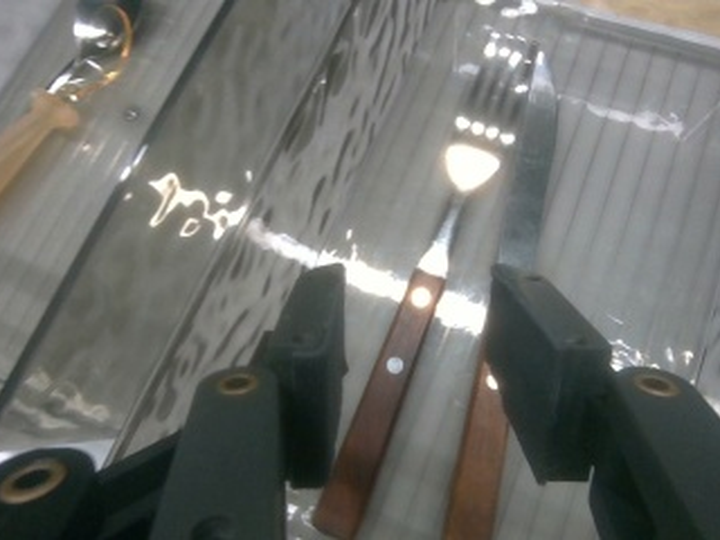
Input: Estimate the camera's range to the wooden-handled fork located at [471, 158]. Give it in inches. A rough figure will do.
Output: 8 in
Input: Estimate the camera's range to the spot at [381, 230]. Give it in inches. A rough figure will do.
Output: 8 in
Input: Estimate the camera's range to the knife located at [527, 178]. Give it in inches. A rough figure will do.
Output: 8 in
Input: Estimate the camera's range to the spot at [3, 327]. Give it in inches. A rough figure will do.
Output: 8 in
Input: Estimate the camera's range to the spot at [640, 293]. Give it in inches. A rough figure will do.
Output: 7 in
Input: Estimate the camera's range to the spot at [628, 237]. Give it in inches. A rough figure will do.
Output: 8 in
